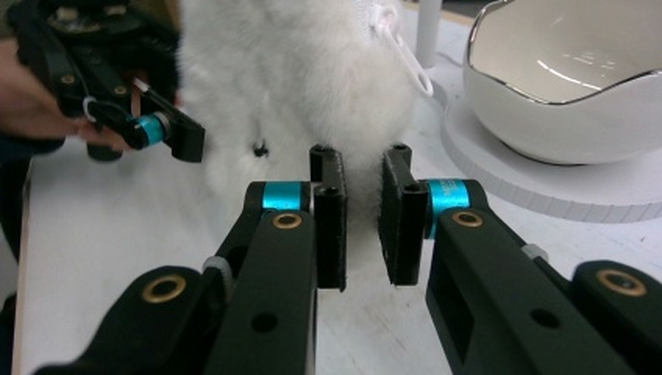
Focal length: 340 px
pixel 211,124 depth value (inches): 6.9
depth reading for pixel 640,180 (inches): 8.0
point-to-point distance pixel 211,124–pixel 311,261 (inches): 5.3
Euclidean pixel 186,186–pixel 548,138 (inches): 9.9
which farther pixel 311,261 vs pixel 186,186: pixel 186,186
pixel 81,339 z-depth (inches): 7.3
range to pixel 548,138 (inches): 7.4
range to pixel 408,197 (inches): 3.4
